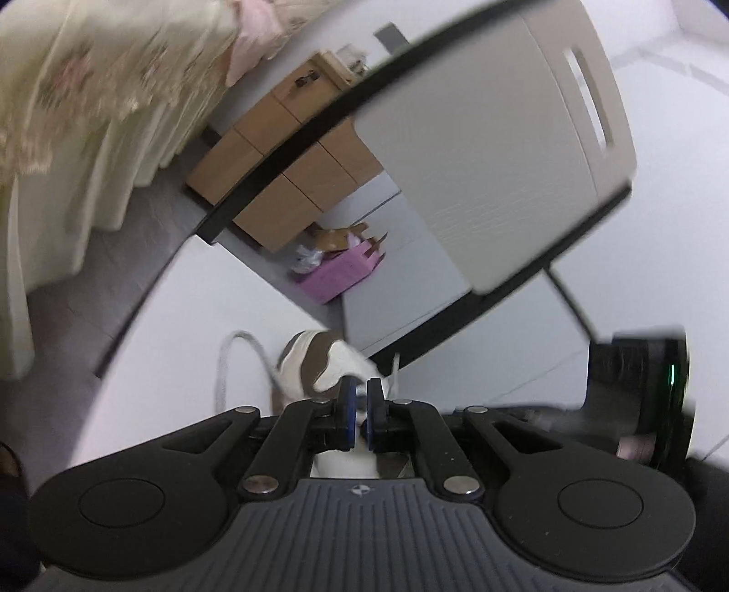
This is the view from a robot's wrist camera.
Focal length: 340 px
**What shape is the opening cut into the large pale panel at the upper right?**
It is a long, narrow slot with rounded ends.

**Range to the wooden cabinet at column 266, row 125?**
82.7 centimetres.

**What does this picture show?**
Black gripper jaws are held over a white surface with a white and brown object on it, with lace-trimmed fabric, a wooden cabinet and a pink container in the background.

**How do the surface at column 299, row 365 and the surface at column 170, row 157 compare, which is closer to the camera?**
The surface at column 299, row 365.

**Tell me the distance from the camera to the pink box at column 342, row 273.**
124.7 centimetres.

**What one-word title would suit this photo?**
Gripper

